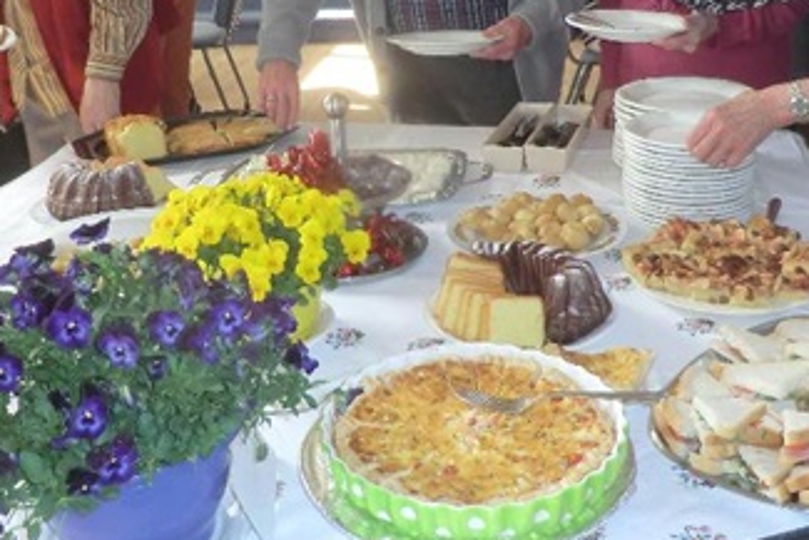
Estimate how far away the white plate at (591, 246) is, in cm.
162.5
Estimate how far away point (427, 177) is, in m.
1.94
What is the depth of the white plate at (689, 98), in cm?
193.8
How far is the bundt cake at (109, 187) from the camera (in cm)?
183.3
